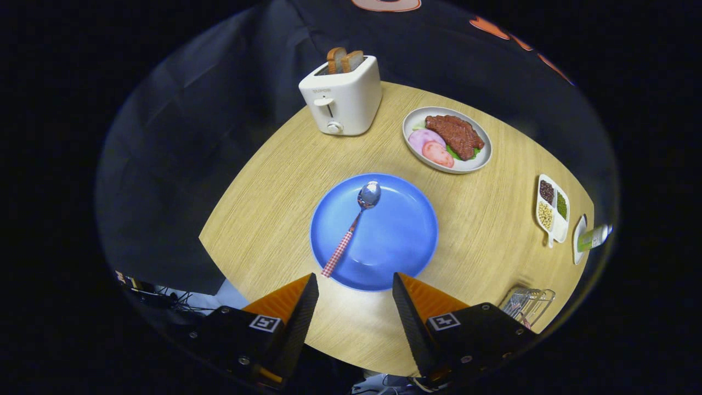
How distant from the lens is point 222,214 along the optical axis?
36.4cm

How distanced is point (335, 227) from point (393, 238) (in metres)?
0.098

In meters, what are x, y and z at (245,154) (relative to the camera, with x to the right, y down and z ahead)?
(-0.527, -0.273, 0.714)

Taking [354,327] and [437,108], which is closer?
[354,327]

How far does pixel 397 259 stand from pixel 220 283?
61.56 inches

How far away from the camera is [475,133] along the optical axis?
30.7 centimetres

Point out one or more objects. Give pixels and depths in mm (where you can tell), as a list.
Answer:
- white toaster [343, 99]: 273 mm
- blue plate [395, 241]: 277 mm
- spoon [354, 222]: 294 mm
- small green bottle [593, 237]
- wire cutlery holder [527, 303]

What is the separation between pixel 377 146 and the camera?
36.8 cm

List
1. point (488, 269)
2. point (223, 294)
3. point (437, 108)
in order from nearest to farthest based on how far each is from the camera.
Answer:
point (488, 269), point (437, 108), point (223, 294)

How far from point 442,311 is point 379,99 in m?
0.498

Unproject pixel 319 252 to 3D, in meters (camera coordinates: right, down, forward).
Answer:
(-0.059, 0.088, 0.275)

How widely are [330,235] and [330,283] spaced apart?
9.6cm

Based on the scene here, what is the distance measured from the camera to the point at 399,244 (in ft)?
0.896

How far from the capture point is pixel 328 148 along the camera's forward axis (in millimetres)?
387

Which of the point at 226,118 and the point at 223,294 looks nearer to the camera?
the point at 226,118

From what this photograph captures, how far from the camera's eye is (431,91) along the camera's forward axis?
515 millimetres

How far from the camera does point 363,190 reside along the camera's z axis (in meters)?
0.305

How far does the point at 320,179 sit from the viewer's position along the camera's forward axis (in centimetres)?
35.5
